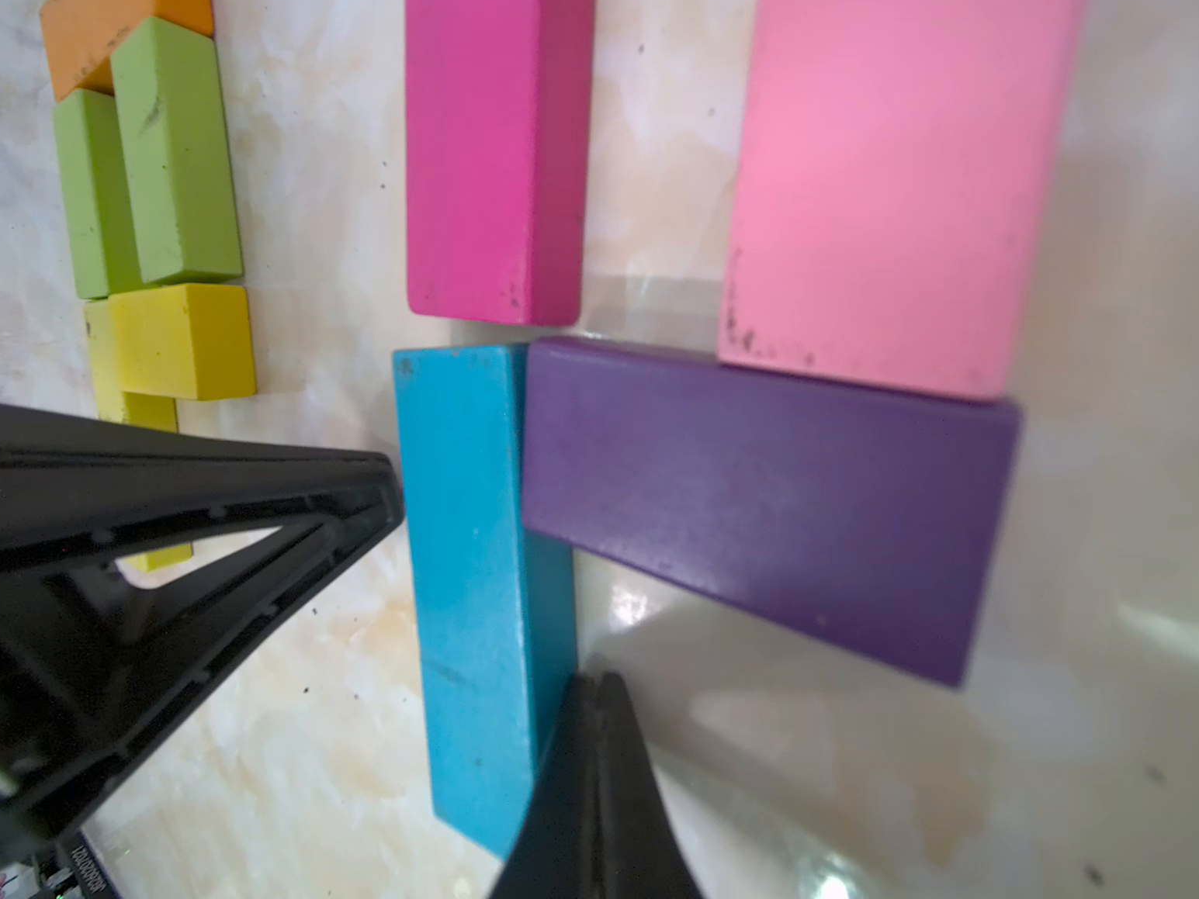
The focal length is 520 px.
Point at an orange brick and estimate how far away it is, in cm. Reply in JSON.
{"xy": [101, 1], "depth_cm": 14.8}
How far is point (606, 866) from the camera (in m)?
0.061
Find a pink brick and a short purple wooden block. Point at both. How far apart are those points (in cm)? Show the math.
Pink brick: at (908, 67), depth ≈ 5.1 cm
Short purple wooden block: at (799, 496), depth ≈ 6.2 cm
Offset across the image ≈ 4.1 cm
Depth offset = 6.2 − 5.1 = 1.1 cm
Straight-line distance = √(offset across the image² + depth offset²) = √(4.1² + 1.1²) = 4.2 cm
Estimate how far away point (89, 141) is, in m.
0.166
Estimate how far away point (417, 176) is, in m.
0.088
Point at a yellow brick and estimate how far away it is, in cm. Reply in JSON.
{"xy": [183, 341], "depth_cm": 14.4}
